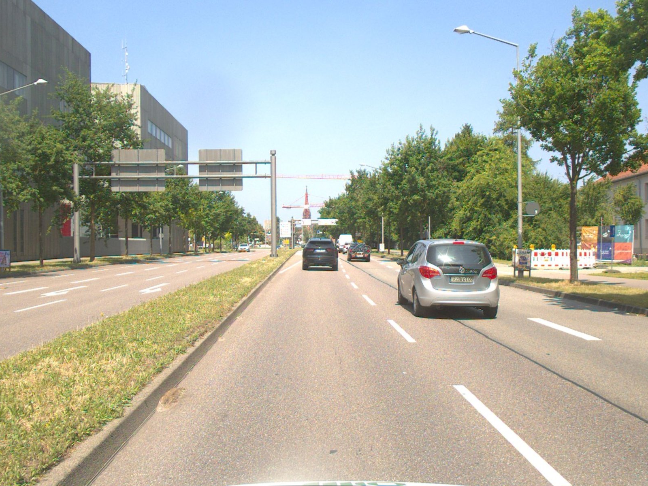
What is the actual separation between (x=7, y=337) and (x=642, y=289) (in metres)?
17.1

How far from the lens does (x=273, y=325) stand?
466 inches

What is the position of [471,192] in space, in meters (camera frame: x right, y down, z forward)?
(14.32, -4.71, 63.70)

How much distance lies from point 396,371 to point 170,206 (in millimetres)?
66186

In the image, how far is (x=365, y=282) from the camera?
24733mm

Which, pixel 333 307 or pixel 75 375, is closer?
pixel 75 375

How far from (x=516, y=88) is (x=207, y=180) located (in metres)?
30.5

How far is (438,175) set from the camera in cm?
4931

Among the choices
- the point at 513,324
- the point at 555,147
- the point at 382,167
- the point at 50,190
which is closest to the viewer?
the point at 513,324

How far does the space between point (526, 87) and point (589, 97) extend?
201cm

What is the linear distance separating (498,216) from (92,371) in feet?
193

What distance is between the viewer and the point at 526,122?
23015 millimetres

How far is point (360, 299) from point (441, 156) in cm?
3601

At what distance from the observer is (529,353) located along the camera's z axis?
362 inches

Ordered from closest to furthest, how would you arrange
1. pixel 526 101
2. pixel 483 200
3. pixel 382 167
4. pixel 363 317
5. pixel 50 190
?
pixel 363 317 → pixel 526 101 → pixel 50 190 → pixel 382 167 → pixel 483 200

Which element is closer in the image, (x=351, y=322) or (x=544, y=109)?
(x=351, y=322)

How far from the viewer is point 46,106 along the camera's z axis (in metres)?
59.9

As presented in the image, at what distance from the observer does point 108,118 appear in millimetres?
49509

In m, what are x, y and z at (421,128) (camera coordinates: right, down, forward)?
(7.63, -8.51, 51.15)

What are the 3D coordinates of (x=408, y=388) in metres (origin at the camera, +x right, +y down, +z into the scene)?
(0.89, 1.47, 6.93)

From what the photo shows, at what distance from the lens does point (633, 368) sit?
8102mm

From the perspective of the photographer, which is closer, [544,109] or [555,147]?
[544,109]

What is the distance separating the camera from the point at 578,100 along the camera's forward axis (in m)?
21.6
